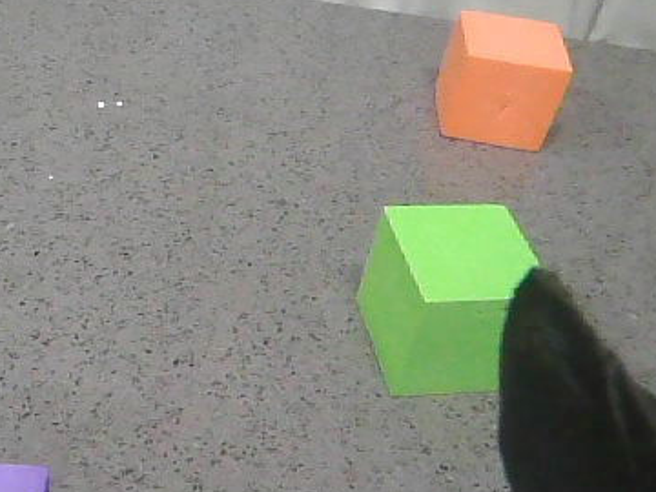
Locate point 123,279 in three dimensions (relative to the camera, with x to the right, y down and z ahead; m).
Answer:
(-0.101, 0.017, 0.435)

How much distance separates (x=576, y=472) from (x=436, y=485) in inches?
11.99

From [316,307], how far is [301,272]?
0.023 m

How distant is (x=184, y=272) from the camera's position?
446mm

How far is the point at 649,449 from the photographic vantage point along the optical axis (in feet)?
0.267

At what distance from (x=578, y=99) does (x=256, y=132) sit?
238mm

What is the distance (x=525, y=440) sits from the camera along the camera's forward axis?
0.101 meters

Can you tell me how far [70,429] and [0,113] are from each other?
228mm

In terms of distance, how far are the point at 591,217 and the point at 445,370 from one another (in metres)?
0.180

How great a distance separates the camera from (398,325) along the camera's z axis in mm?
405

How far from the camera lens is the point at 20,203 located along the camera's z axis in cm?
46.1

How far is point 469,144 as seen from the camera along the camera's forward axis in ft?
1.883

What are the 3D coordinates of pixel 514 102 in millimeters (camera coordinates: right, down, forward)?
(113, -87, 555)

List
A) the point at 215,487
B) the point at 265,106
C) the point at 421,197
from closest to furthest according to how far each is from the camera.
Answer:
the point at 215,487, the point at 421,197, the point at 265,106

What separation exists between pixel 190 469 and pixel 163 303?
0.091 m

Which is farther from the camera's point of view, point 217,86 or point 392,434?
point 217,86

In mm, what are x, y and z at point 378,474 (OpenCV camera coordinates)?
(20, 94, 384)

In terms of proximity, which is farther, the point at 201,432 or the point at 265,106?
the point at 265,106

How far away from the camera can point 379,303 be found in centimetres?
42.5

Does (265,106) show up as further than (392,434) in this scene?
Yes

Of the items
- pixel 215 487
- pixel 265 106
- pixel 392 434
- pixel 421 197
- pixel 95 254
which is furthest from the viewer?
pixel 265 106

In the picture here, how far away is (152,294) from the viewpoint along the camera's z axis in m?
0.432

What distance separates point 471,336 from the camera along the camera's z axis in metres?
0.396
